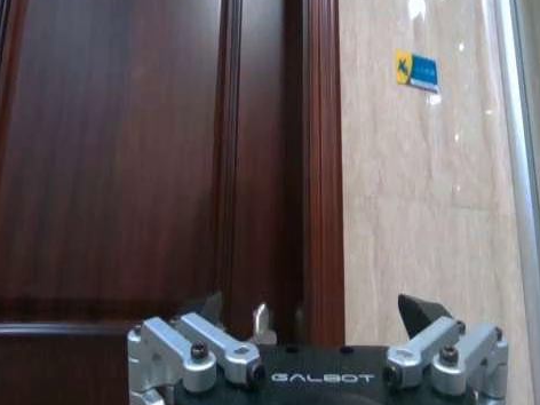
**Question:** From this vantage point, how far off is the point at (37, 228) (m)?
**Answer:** 0.641 meters, roughly.

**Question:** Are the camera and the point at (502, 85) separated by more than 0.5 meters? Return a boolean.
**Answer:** True

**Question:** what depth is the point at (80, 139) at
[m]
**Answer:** About 0.683 meters.

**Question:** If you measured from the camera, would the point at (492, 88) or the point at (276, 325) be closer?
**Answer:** The point at (276, 325) is closer to the camera.

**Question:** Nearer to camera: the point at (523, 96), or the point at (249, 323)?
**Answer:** The point at (249, 323), it seems.

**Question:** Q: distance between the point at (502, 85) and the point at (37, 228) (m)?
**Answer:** Just about 1.052 meters.

